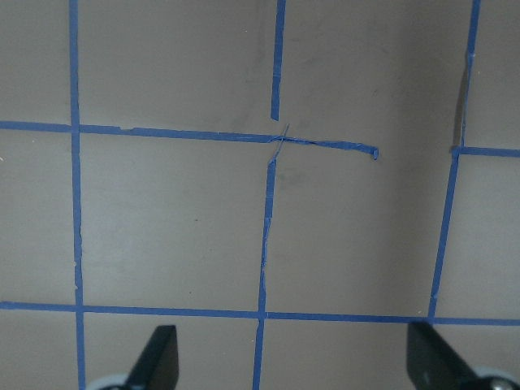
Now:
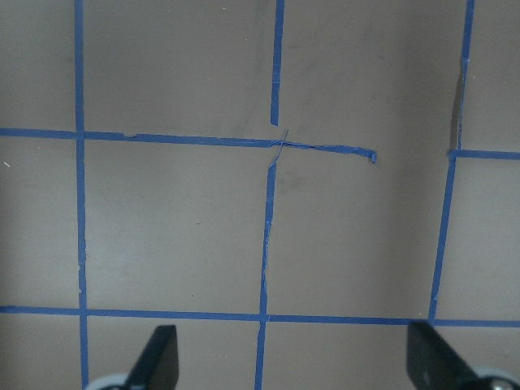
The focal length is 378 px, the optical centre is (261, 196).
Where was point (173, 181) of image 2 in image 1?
[171, 176]
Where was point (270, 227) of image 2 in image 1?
[269, 223]
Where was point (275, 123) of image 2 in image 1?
[276, 118]
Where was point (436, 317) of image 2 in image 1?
[436, 315]
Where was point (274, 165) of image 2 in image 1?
[274, 161]
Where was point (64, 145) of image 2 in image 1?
[59, 138]
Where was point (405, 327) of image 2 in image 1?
[405, 325]
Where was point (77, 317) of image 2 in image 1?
[73, 313]
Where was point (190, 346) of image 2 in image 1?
[188, 343]
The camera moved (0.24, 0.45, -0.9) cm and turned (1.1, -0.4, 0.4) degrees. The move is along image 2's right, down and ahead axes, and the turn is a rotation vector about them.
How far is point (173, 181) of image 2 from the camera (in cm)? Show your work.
Same point in image 1: (171, 176)
Lens distortion: small
Corrected for the turn = (171, 176) rotated by (-1.1, 0.4, -0.4) degrees = (174, 184)
Parallax in y = 184 − 181 = 3 px, too small to triangulate
Depth ≈ 49.0 cm
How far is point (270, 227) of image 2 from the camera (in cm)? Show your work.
Same point in image 1: (269, 223)
Lens distortion: small
Corrected for the turn = (269, 223) rotated by (-1.1, 0.4, -0.4) degrees = (272, 230)
Parallax in y = 230 − 227 = 3 px, too small to triangulate
Depth ≈ 50.4 cm
